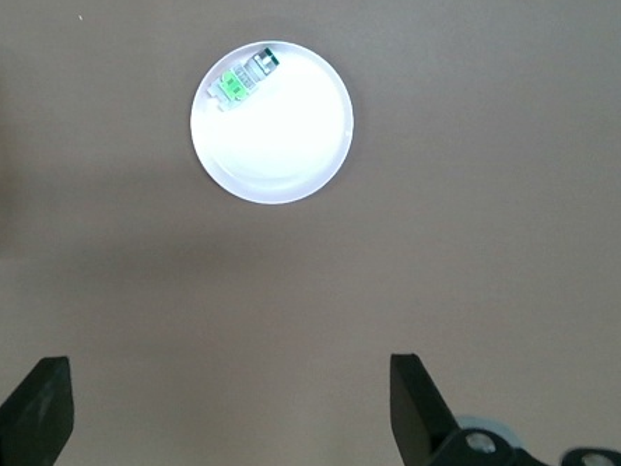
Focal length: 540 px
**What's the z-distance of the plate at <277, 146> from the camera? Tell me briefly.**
The range from the camera to the plate at <277, 146> is 62.5 cm.

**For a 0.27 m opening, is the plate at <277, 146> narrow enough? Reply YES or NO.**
YES.

